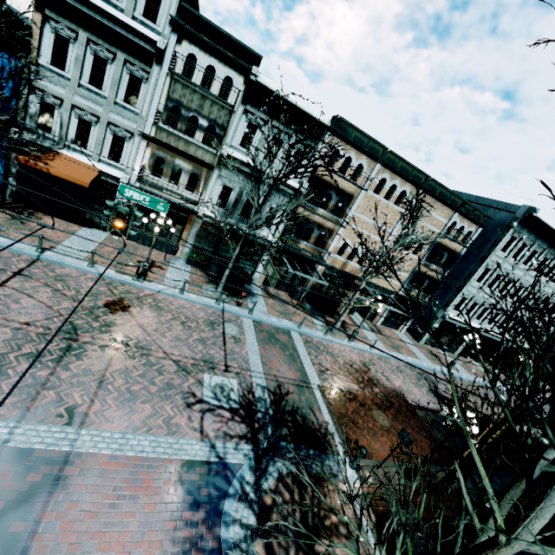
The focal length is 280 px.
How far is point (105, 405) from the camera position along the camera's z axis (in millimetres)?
8000

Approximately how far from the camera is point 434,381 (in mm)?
19922

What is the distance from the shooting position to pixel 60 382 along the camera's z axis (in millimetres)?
7973

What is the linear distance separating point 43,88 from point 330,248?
17.9 meters

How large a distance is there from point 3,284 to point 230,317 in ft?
29.9

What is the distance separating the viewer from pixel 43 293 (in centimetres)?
1056

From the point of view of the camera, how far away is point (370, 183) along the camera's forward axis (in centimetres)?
1877

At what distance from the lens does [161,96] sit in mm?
14422

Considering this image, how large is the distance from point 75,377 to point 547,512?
33.9 ft

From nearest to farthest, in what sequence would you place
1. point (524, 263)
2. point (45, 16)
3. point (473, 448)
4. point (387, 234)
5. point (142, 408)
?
point (473, 448) → point (142, 408) → point (45, 16) → point (387, 234) → point (524, 263)

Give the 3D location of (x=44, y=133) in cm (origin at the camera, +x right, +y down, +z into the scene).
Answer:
(-1177, -725, 1402)

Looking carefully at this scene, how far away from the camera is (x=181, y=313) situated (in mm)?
13406

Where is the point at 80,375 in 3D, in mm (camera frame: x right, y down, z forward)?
(-5999, 2966, 8438)

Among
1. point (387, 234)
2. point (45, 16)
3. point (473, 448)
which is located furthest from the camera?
point (387, 234)

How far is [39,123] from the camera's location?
45.5 feet

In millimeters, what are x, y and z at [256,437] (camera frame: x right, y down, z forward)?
(-715, 5387, 9344)

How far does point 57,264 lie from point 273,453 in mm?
12038

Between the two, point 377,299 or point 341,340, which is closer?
point 377,299

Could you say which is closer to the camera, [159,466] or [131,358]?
[159,466]

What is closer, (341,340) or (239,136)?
(239,136)

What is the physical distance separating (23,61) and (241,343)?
49.7ft

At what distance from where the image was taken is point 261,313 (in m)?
16.8

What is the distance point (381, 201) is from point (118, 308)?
17.4 metres
